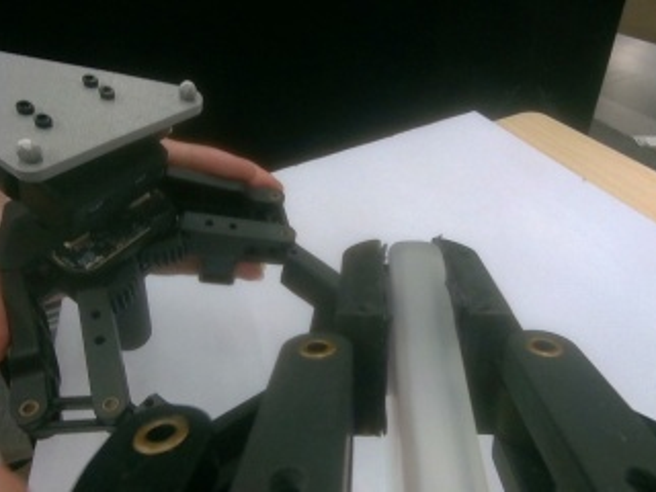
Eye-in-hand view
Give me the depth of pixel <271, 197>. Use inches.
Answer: Around 8.7 in
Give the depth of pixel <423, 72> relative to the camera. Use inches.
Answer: Around 48.2 in
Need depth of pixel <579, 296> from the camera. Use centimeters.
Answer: Around 31.6 cm
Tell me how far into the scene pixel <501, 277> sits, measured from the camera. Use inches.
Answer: Around 13.5 in
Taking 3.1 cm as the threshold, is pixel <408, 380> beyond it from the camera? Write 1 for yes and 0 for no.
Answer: 1
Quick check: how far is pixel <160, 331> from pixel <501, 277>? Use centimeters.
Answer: Around 27.2 cm
